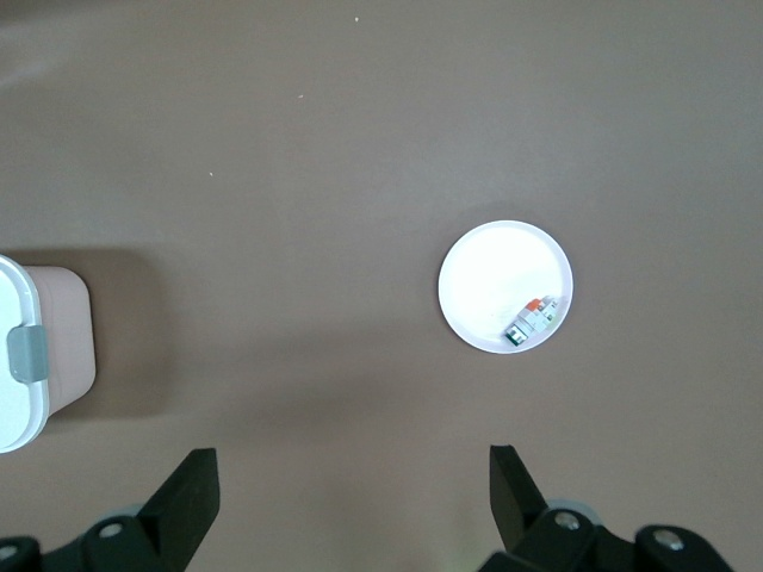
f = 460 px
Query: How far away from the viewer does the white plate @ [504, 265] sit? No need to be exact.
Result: around 64cm
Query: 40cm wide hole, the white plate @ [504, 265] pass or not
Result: yes
